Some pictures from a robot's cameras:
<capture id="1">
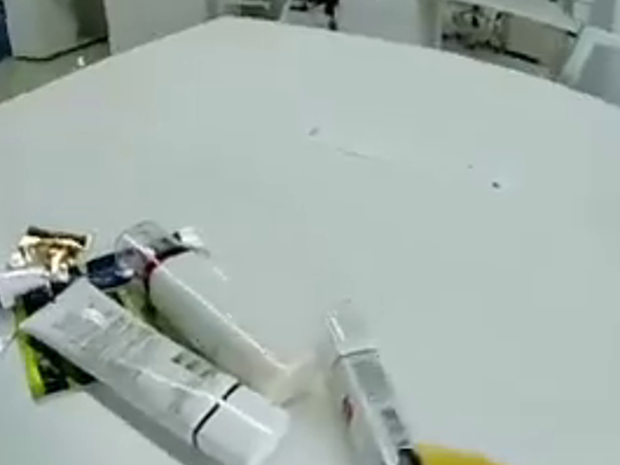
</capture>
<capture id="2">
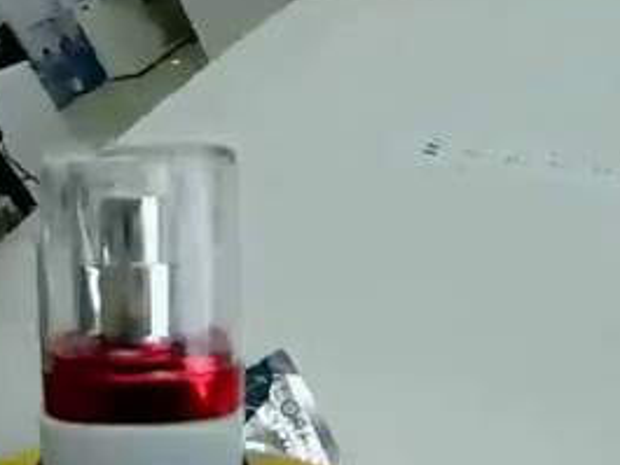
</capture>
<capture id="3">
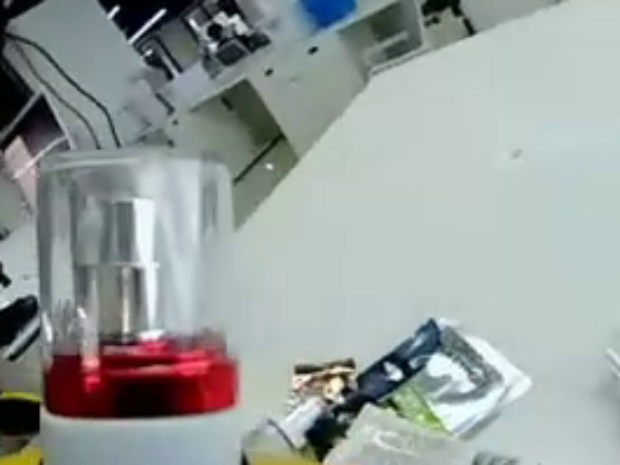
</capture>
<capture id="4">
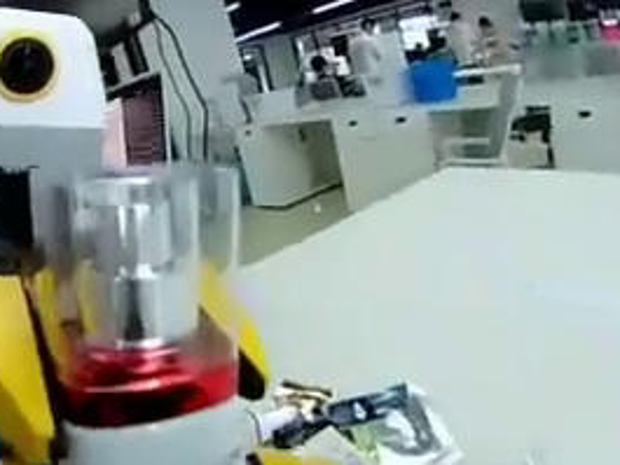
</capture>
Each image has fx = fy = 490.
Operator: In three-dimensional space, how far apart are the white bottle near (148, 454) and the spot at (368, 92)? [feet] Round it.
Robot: 11
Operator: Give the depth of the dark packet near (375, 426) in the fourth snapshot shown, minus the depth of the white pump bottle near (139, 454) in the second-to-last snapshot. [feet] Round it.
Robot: 1
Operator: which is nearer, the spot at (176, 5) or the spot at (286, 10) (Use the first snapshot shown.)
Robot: spot at (286, 10)
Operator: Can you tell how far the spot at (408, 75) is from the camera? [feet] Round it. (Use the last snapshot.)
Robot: 10
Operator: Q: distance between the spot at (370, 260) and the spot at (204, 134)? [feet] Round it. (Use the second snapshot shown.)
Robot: 1
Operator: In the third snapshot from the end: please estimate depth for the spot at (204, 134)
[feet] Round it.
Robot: 2
